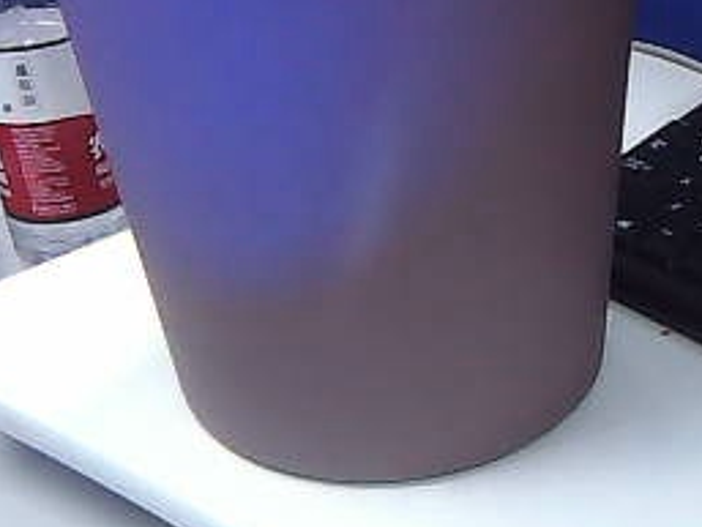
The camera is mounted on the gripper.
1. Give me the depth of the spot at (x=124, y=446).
Roughly 0.469 meters
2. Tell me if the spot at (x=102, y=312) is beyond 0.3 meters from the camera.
Yep
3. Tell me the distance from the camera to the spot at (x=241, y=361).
Roughly 0.419 meters
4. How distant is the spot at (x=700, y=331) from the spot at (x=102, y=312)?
Roughly 0.252 meters
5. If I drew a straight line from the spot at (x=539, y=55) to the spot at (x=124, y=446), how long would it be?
Roughly 0.218 meters
